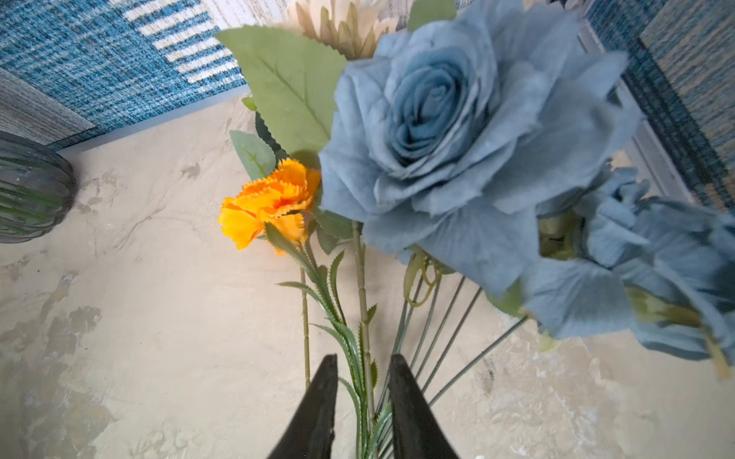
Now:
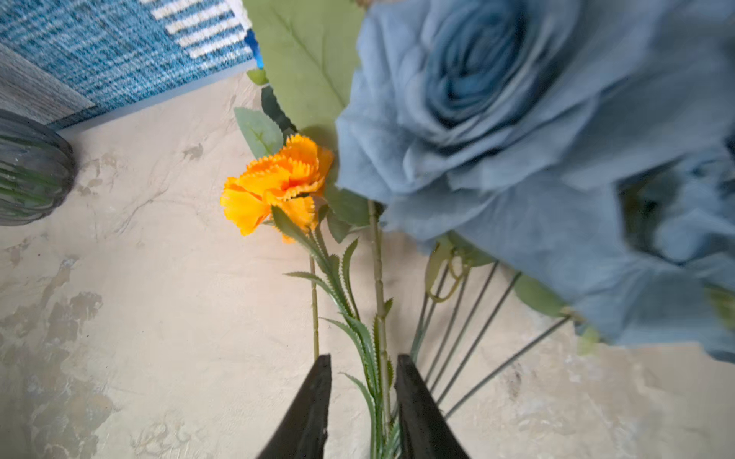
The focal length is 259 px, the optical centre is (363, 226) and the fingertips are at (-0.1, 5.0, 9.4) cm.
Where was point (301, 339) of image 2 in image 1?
[292, 345]
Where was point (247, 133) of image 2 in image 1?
[242, 154]
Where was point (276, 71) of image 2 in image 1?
[265, 105]
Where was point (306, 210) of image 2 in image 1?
[296, 225]
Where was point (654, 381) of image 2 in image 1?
[609, 373]
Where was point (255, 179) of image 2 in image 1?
[250, 199]
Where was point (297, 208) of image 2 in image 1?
[288, 224]
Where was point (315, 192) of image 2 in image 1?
[304, 209]
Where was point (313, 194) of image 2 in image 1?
[302, 211]
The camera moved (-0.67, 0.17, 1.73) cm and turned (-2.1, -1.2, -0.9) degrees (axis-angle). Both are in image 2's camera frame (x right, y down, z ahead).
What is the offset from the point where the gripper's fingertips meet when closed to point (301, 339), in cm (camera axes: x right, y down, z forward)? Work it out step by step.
Same point in image 1: (292, 345)
Lens distortion: small
Corrected for the turn = (292, 345) rotated by (2.1, 1.2, 0.9) degrees = (297, 332)
Shift in y = 332 - 339 = -7 px, too small to triangulate
Depth ≈ 19.2 cm
Right of the camera ≈ -4.6 cm
Down from the camera ≈ 7.9 cm
Offset = (right, down, depth) - fingertips = (-4.6, 7.9, 19.2) - (-0.1, 5.0, 9.4) = (-4.5, 2.9, 9.8) cm
If I closed now, would that point be between the fingertips? no
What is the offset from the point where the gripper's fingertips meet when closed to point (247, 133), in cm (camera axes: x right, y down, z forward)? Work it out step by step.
Same point in image 1: (242, 154)
Lens distortion: small, but non-square pixels can throw off triangulation
Depth ≈ 20.3 cm
Right of the camera ≈ -9.1 cm
Down from the camera ≈ -6.8 cm
Offset = (right, down, depth) - fingertips = (-9.1, -6.8, 20.3) - (-0.1, 5.0, 9.4) = (-9.0, -11.8, 10.9) cm
If I closed now, would that point be between the fingertips? no
